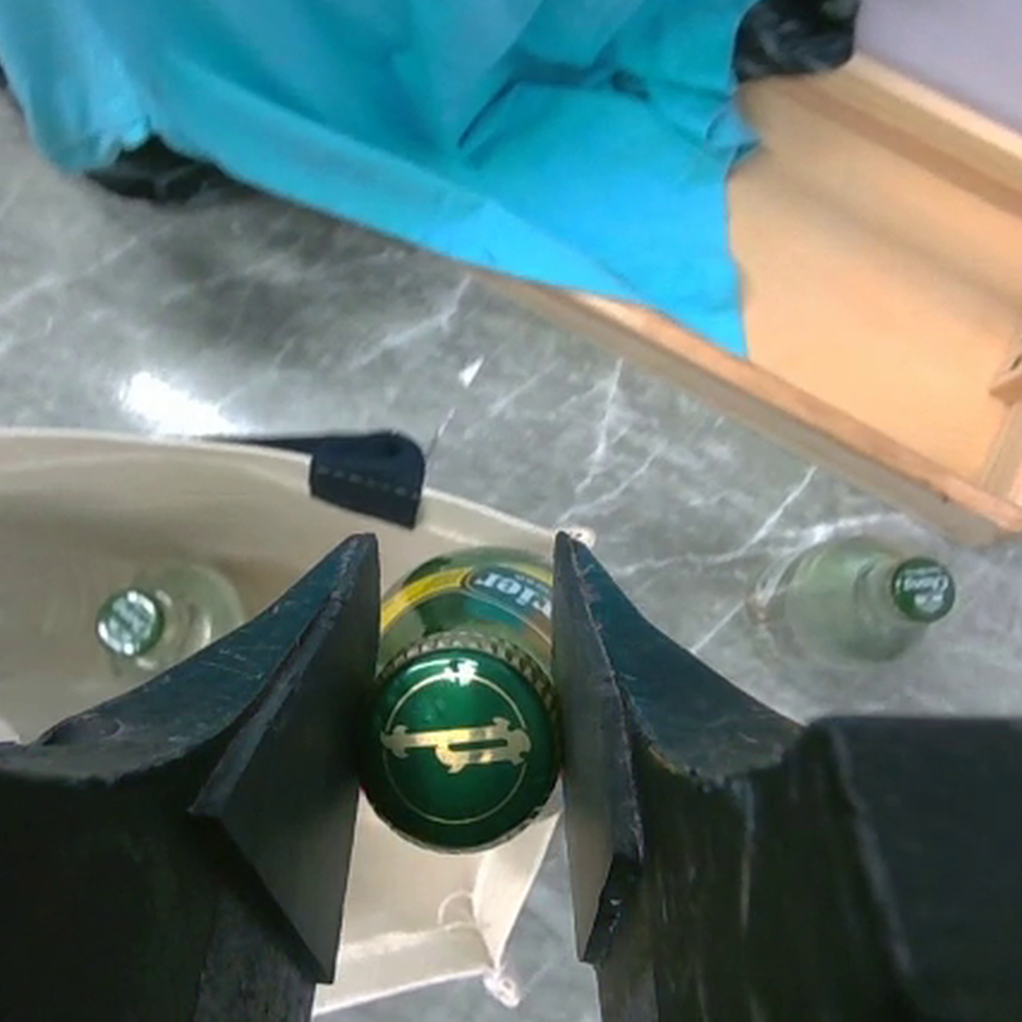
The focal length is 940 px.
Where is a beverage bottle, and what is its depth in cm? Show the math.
Location: (853, 597)
Opposite edges: (850, 537), (850, 659)
Span in pixels = 659 - 537 = 122 px
Actual span ≈ 5.8 cm
Distance = focal length · actual span / span in pixels = 940 · 5.8 / 122 = 44.7 cm
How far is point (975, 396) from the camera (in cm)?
58.5
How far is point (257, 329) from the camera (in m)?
0.58
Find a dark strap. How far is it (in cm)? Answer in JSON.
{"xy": [369, 472], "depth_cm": 30.8}
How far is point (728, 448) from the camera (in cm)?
57.7
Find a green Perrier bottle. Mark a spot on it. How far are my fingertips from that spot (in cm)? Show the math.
Where the fingertips would meet: at (463, 558), depth ≈ 14.9 cm
Green Perrier bottle: at (460, 740), depth ≈ 3.4 cm
Forward = object depth - fingertip depth = 3.4 - 14.9 = -11.5 cm
Right of the fingertips ≈ 0.4 cm
Down from the fingertips ≈ -0.8 cm
Total distance = √(forward² + right² + down²) = √((-11.5)² + 0.4² + (-0.8)²) = 11.5 cm
